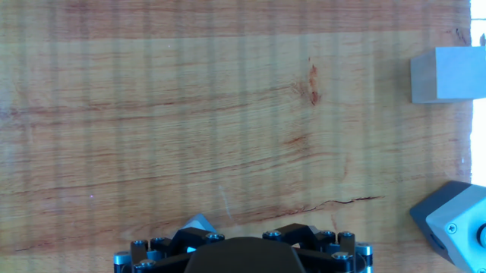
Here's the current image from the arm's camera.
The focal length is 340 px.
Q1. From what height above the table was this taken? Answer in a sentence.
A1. The camera is 44.9 centimetres above the table.

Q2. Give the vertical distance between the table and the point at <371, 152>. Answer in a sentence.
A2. The point at <371, 152> is 0.0 centimetres above the table.

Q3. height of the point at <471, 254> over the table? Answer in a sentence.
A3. Measured up from the table, the point at <471, 254> is at 9.1 centimetres.

